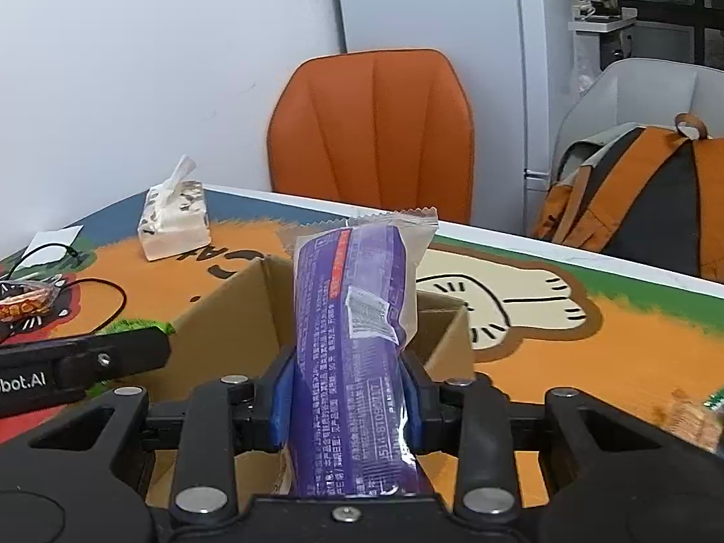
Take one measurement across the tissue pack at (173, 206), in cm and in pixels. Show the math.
Real size ≈ 8.6 cm
Opposite edges: (141, 214), (206, 200)
Size in the image = √((206 - 141)² + (214 - 200)²) = 66 px
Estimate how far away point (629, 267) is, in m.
0.44
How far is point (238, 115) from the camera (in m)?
1.04
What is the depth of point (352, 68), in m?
1.12
